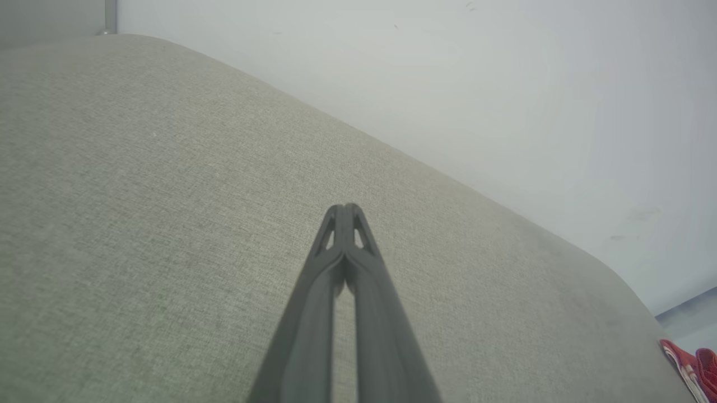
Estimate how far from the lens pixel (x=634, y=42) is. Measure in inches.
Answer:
19.8 in
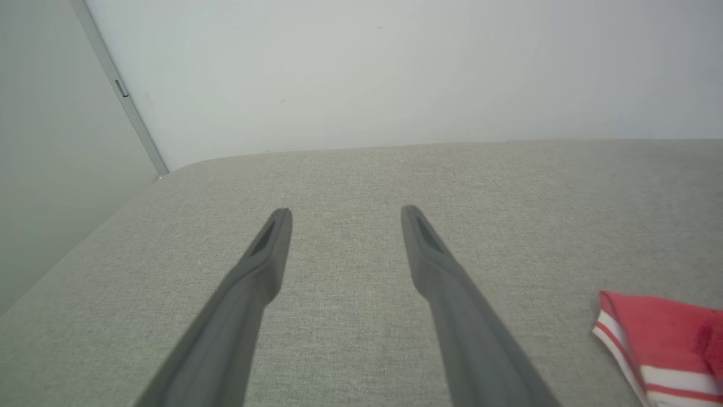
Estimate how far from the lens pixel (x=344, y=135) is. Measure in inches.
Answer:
24.9 in
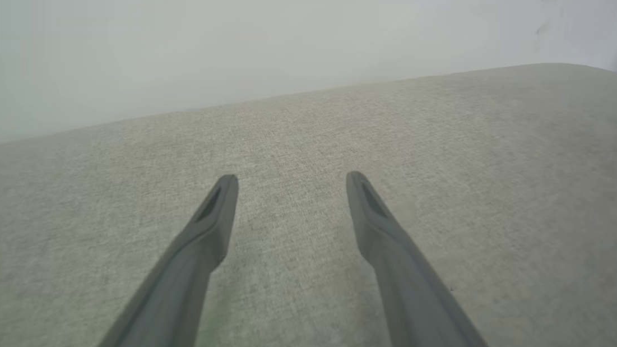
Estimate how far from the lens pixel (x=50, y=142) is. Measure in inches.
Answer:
9.6 in
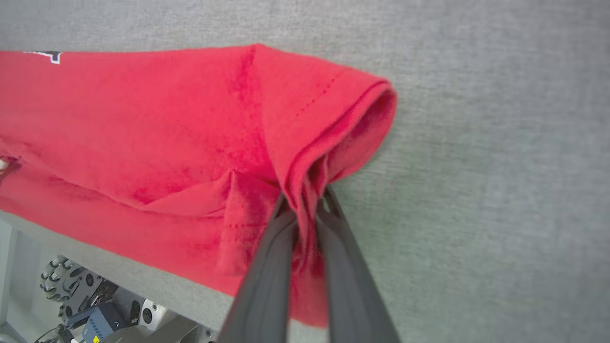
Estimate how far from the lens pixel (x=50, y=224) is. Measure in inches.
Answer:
7.5 in
